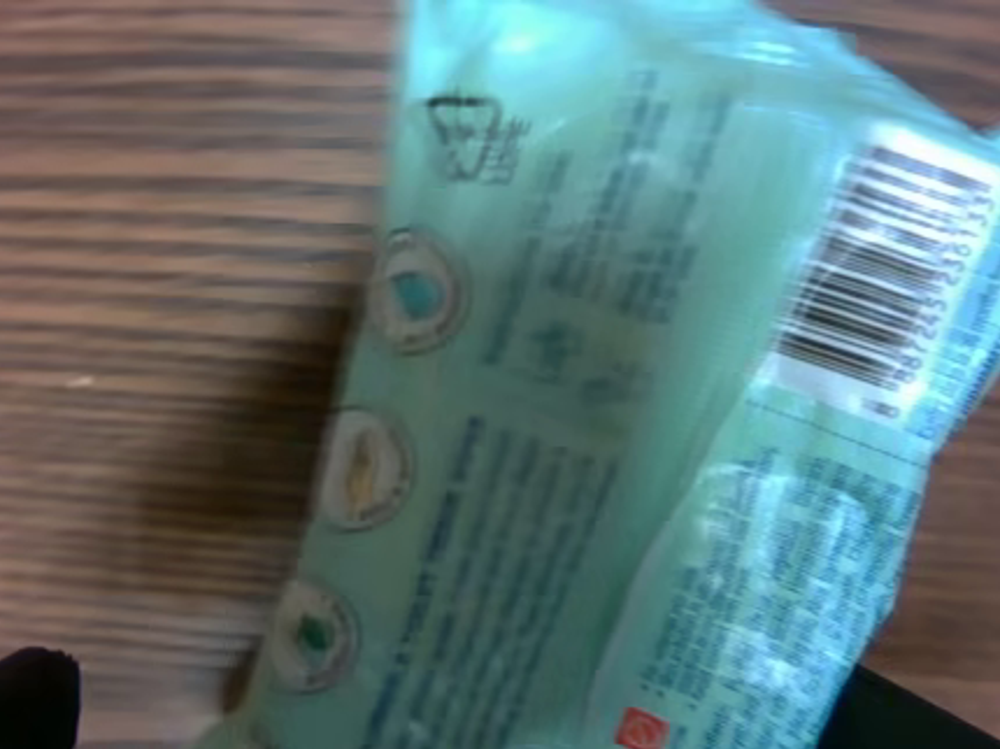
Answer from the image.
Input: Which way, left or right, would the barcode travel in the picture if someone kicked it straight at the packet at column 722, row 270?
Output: Left.
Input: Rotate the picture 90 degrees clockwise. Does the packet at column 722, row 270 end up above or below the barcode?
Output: Above.
